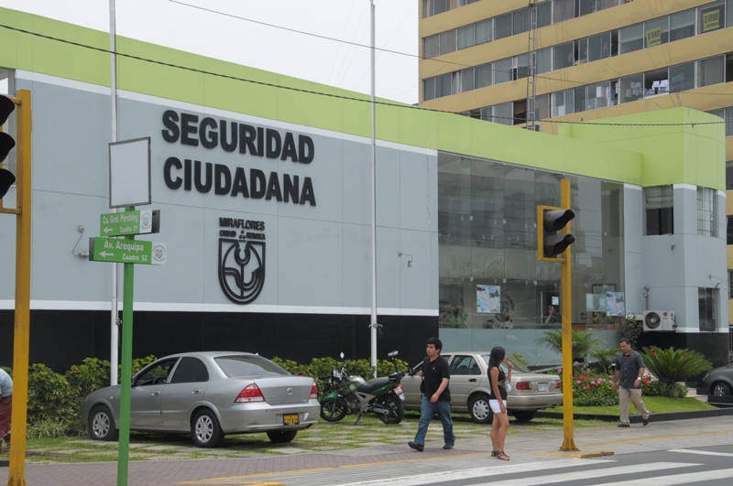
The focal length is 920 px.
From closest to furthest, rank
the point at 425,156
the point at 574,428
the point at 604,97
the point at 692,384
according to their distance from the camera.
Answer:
the point at 574,428 → the point at 425,156 → the point at 692,384 → the point at 604,97

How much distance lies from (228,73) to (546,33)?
3687 cm

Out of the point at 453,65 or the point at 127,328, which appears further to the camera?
the point at 453,65

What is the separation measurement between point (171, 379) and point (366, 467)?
4522mm

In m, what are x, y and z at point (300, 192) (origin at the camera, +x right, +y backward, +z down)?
(-1.66, -23.06, -1.26)

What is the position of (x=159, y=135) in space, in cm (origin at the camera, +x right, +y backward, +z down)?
(-458, -2039, -239)

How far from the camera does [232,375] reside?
49.3ft

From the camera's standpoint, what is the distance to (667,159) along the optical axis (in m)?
33.4

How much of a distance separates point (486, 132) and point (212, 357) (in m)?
15.6

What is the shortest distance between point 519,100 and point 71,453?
4450 cm

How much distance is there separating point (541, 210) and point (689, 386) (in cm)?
1959

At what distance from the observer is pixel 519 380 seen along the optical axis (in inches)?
766

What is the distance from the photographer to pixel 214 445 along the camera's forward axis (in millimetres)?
14844

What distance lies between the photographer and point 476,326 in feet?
91.5

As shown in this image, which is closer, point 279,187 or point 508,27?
point 279,187

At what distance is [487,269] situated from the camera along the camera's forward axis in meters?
28.5

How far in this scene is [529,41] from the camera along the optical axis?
53438 millimetres

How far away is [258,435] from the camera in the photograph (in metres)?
17.1

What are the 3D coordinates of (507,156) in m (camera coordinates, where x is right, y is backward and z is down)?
(4.47, -29.28, -2.74)

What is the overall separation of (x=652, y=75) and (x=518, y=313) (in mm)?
26298

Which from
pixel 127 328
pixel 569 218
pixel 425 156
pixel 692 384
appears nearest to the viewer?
pixel 127 328

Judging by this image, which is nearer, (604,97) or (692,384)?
(692,384)

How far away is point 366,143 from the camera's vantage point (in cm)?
2489
